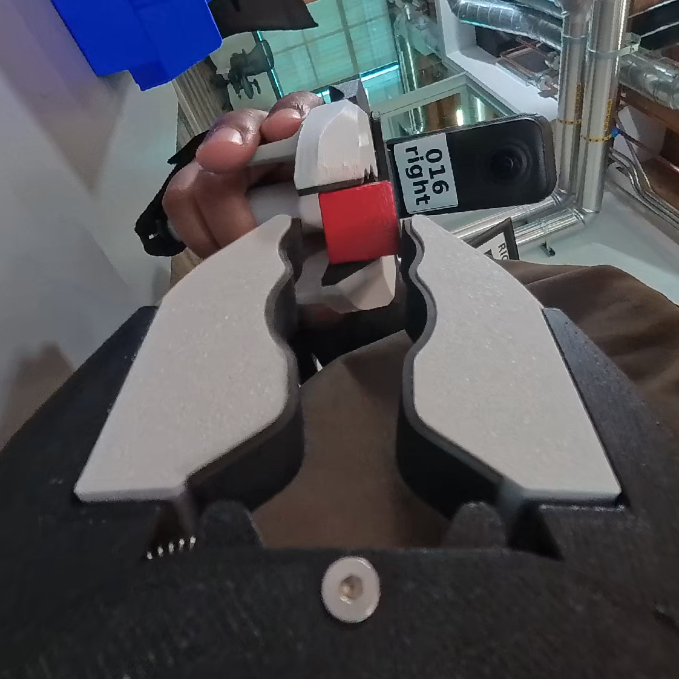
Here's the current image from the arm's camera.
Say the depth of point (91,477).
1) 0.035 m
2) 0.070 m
2
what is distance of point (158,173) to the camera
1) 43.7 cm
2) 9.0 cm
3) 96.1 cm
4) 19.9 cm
1
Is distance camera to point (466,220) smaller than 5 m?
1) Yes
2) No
1
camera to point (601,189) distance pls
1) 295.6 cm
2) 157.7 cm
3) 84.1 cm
1
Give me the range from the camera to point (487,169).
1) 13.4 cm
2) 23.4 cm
2
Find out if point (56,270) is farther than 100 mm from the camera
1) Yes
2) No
1
